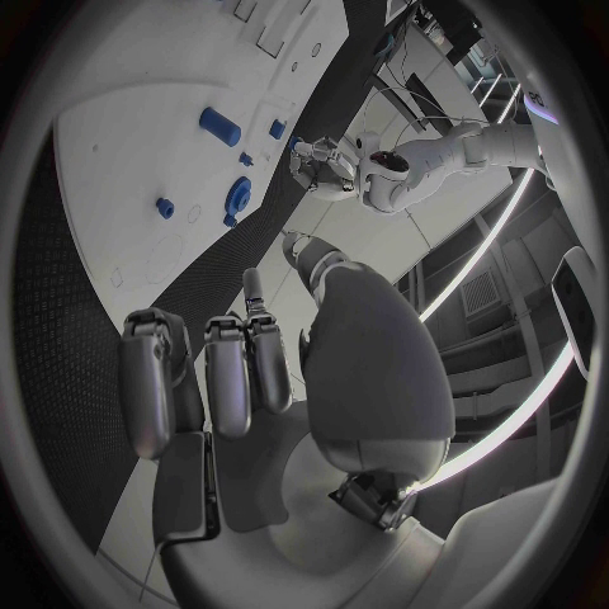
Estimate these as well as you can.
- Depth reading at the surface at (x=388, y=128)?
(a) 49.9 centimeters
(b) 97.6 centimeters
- b
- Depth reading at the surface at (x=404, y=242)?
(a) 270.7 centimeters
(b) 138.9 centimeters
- b
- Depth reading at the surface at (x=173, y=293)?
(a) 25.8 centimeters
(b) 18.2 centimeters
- a
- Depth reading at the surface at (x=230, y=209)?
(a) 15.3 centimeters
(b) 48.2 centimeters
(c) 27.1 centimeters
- c
